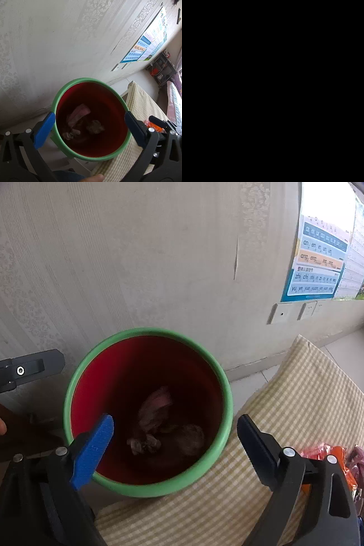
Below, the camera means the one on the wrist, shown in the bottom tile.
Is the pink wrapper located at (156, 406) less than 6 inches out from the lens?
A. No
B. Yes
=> A
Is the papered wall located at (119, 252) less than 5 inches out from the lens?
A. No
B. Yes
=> A
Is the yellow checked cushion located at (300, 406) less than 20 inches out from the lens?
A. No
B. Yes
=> B
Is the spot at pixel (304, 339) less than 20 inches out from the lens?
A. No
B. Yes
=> B
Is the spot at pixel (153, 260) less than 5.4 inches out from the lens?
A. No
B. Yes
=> A
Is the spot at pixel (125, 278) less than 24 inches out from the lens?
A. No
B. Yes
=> B
